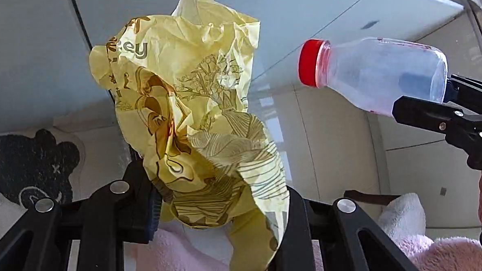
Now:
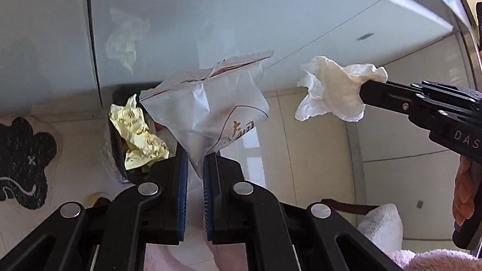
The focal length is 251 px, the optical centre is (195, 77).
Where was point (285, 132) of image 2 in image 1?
[304, 125]
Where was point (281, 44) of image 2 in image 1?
[283, 40]
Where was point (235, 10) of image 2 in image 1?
hidden
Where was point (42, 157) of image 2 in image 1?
[66, 165]
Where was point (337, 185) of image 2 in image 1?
[359, 175]
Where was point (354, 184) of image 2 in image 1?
[377, 174]
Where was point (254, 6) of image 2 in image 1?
[243, 9]
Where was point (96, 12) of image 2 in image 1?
[93, 32]
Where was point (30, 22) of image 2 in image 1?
[36, 46]
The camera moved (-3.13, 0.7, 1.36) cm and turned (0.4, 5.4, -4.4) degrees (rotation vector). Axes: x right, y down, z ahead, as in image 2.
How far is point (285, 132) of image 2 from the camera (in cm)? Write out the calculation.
Match in image 1: (304, 125)
Lens distortion: too large to triangulate
Depth ≈ 102.8 cm
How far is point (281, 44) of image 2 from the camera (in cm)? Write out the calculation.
Match in image 1: (283, 40)
Lens distortion: small
With the camera's turn undone = (283, 40) rotated by (-0.4, -5.4, 4.4) degrees = (260, 49)
Disparity in x = 260 − 281 = -21 px
Pixels from centre = 260 − 195 = 65 px
Depth = (focal length × move right − pixels from centre × move ahead) ÷ disparity = (251 × (-3.13) − 65 × 1.36) ÷ (-21) = (-785.63 − 88.4) ÷ (-21) = -874.03 ÷ (-21) = 41.6 cm
